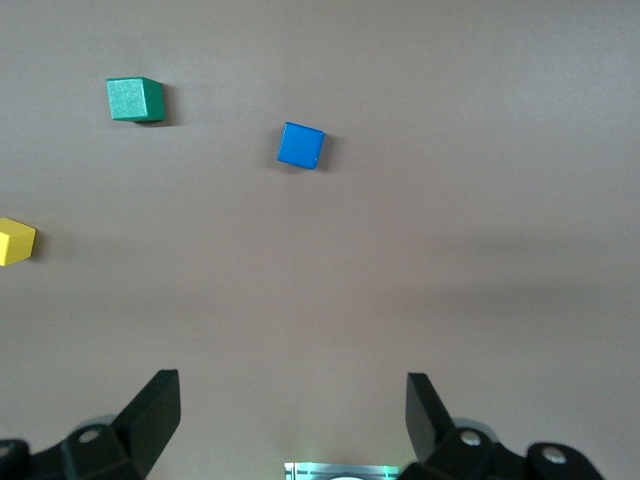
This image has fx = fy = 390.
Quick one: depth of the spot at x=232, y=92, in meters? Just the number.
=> 0.525
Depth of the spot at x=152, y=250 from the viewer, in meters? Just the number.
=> 0.585
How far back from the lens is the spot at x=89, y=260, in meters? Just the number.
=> 0.594
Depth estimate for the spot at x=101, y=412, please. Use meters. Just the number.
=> 0.658
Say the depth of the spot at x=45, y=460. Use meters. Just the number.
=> 0.104
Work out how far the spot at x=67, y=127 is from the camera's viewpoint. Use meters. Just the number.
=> 0.547
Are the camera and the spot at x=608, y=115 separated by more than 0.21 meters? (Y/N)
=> Y
